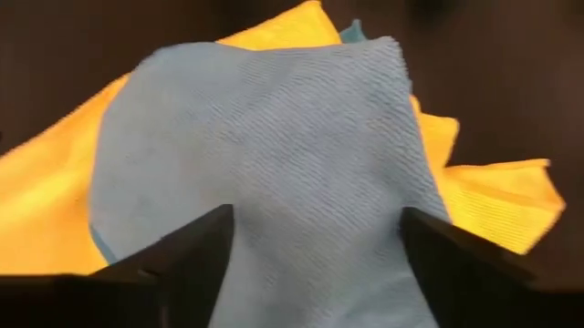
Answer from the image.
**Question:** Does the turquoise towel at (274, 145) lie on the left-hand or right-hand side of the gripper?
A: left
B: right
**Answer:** A: left

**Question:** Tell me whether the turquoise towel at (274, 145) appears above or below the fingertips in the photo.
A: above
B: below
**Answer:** A: above

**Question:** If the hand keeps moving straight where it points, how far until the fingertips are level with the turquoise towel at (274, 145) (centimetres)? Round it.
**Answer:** 1 cm

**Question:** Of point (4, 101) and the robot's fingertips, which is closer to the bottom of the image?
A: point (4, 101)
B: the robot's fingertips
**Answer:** B: the robot's fingertips

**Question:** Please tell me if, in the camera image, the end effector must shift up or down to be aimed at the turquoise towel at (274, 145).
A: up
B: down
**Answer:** A: up

